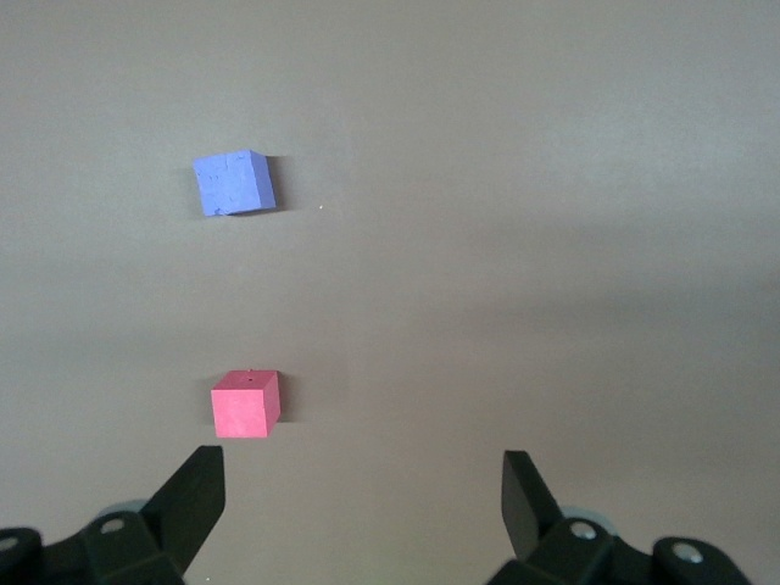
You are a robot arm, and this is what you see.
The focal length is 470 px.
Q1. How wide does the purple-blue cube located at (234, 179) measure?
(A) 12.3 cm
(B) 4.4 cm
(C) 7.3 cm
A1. C

